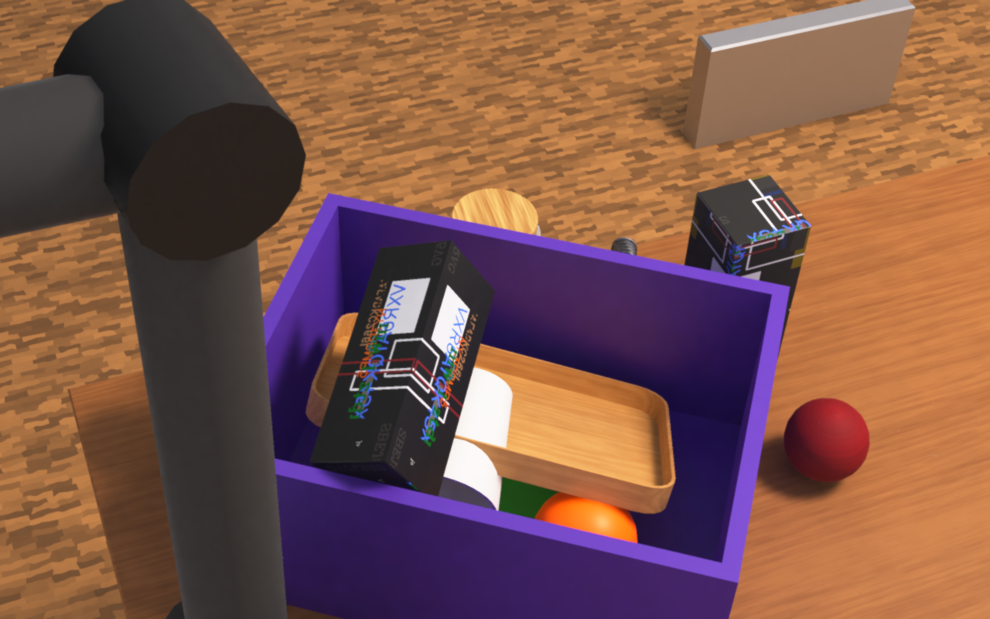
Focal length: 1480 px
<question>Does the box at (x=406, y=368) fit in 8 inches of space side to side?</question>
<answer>yes</answer>
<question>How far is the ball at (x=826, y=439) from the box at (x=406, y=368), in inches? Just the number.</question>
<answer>15.2</answer>
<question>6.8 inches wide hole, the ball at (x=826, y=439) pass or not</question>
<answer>yes</answer>
